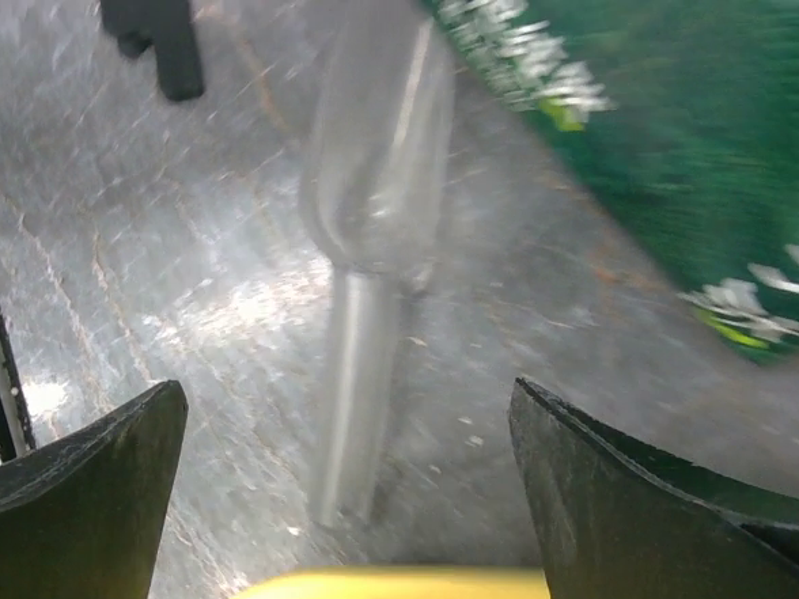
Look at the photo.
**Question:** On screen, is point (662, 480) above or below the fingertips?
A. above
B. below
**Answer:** B

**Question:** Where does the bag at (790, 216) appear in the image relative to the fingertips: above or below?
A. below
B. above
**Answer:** B

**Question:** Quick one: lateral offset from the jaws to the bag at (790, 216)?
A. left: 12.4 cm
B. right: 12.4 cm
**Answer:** B

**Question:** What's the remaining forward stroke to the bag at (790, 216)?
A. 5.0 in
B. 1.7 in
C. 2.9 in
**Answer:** B

